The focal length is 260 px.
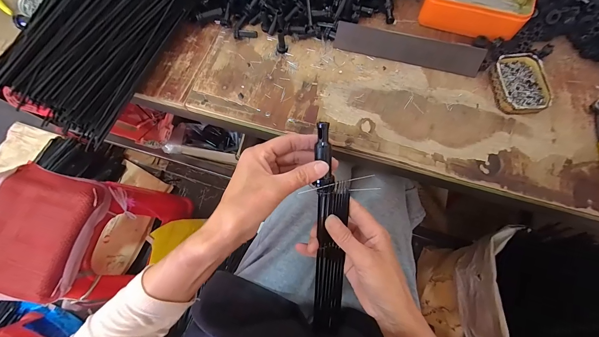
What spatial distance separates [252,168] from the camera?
0.876 feet

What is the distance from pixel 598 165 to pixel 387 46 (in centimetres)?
31.8

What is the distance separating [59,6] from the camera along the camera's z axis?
0.35 meters

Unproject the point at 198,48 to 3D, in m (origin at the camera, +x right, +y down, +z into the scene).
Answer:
(-0.169, -0.200, 0.443)

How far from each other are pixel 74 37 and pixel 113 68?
54mm

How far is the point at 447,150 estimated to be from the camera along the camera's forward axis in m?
0.37

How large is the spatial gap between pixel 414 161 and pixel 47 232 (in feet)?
2.63

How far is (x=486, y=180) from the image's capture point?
0.35 meters

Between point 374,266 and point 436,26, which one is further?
point 436,26

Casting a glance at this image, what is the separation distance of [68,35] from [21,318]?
3.938ft

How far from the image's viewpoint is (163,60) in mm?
436

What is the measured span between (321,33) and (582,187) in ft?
1.35

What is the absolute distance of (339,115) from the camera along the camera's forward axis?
39.2 cm

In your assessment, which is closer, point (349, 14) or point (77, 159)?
point (349, 14)

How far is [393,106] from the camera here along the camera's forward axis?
393mm

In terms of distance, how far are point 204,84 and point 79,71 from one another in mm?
161

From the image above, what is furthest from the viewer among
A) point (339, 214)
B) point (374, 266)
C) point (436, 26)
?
point (436, 26)

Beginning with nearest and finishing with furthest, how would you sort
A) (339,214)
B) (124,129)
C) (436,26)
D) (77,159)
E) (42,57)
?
(339,214) → (42,57) → (436,26) → (77,159) → (124,129)

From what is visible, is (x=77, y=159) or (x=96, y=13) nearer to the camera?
(x=96, y=13)

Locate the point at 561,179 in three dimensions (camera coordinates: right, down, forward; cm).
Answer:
(33.8, 1.4, 34.0)

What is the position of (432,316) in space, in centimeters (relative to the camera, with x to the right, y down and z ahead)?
(41.8, 46.6, 83.4)

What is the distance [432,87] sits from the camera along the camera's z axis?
1.303ft

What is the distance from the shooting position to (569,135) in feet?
1.17
